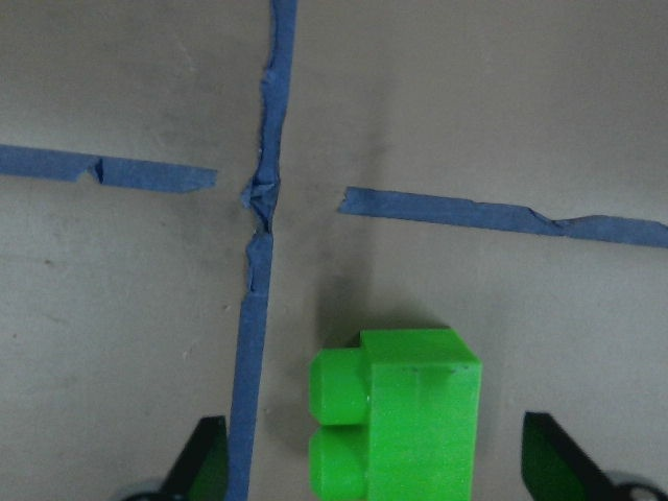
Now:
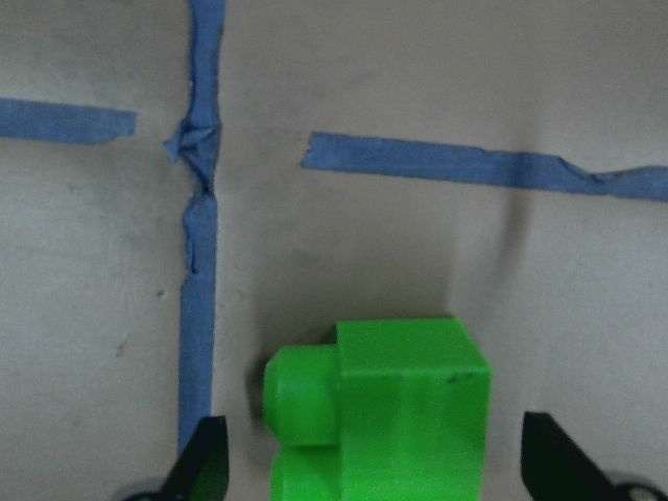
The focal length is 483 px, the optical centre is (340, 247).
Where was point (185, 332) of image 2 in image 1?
[241, 338]
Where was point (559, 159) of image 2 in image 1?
[529, 209]
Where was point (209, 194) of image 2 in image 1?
[268, 232]
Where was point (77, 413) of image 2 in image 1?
[150, 405]
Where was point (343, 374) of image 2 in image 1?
[372, 366]
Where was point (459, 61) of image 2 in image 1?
[456, 138]
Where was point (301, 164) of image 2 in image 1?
[338, 210]
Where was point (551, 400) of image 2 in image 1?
[525, 395]
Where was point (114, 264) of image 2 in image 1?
[190, 284]
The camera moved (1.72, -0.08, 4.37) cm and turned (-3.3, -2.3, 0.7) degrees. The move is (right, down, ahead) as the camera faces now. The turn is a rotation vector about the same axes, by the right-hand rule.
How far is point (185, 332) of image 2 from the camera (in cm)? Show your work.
Same point in image 1: (241, 338)
Lens distortion: small
Corrected for the turn = (241, 338) rotated by (3.3, 2.3, -0.7) degrees = (263, 310)
Parallax in x = 263 - 185 = 78 px
Pixels from centre = 263 - 340 = -77 px
Depth = (focal length · move right - pixels from centre · move ahead) / parallax = (483 · 1.72 - (-77) · 4.37) / 78 = (830.76 - (-336.49)) / 78 = 1167.25 / 78 = 15.0 cm
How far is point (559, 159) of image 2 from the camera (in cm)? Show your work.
Same point in image 1: (529, 209)
Lens distortion: small
Corrected for the turn = (529, 209) rotated by (3.3, 2.3, -0.7) degrees = (552, 177)
Parallax in y = 177 - 159 = 18 px
Pixels from centre = 177 - 247 = -70 px
Depth = (focal length · move down - pixels from centre · move ahead) / parallax = (483 · (-0.08) - (-70) · 4.37) / 18 = (-38.64 - (-305.9)) / 18 = 267.26 / 18 = 14.8 cm
